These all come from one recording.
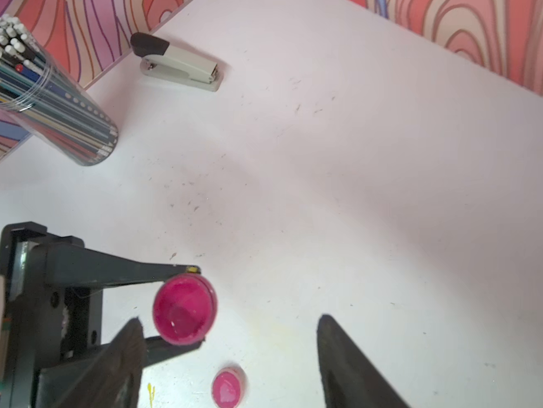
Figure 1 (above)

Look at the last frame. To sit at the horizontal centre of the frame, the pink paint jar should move right.
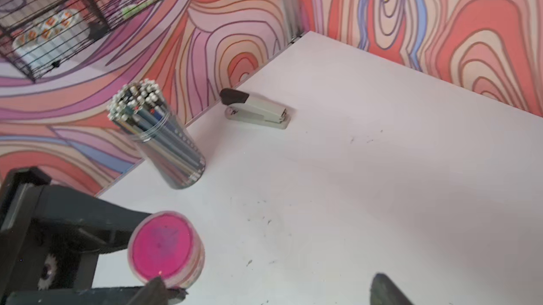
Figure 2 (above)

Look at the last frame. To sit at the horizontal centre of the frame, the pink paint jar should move right.
